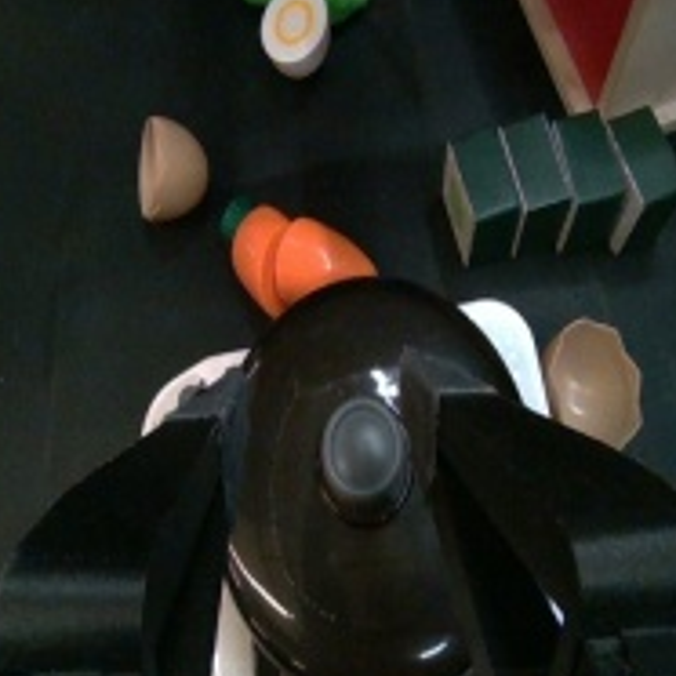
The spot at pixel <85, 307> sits 0.311 m from the camera.
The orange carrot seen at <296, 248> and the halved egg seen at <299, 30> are 0.111 m apart.
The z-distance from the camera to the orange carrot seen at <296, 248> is 0.272 m.
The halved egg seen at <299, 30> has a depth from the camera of 0.322 m.
